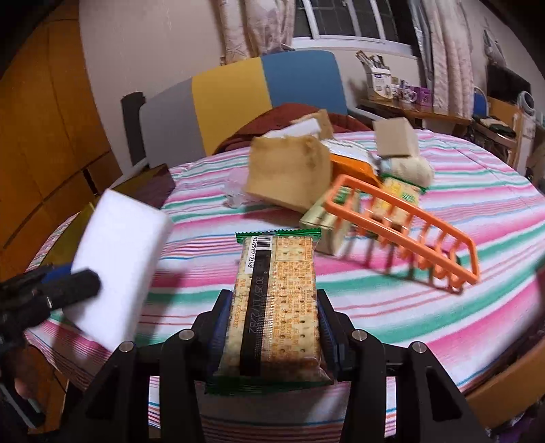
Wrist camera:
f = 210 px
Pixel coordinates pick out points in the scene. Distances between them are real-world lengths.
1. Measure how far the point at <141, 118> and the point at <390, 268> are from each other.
132 centimeters
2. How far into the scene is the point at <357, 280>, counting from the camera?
15 centimeters
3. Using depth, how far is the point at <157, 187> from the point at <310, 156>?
26 centimeters
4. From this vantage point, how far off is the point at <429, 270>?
13 centimeters
